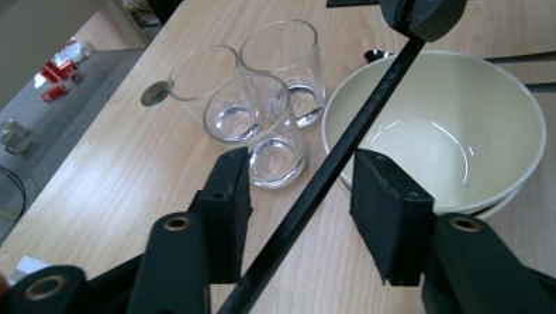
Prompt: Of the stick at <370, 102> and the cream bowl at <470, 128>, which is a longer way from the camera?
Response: the cream bowl

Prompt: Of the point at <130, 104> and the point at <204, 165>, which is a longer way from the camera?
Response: the point at <130, 104>

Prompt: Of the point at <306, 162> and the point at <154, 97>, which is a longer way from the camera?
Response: the point at <154, 97>

